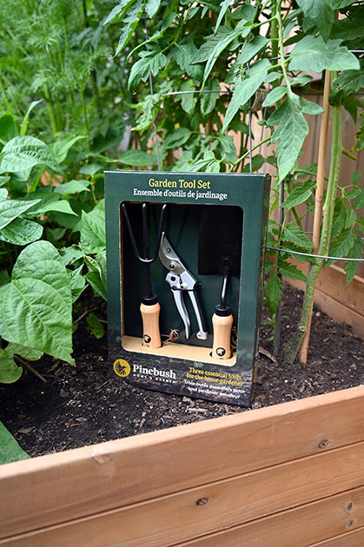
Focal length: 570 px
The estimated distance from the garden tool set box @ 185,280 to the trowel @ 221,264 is 71mm.
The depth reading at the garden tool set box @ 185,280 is 1018mm.
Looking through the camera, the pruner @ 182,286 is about 1020mm away.
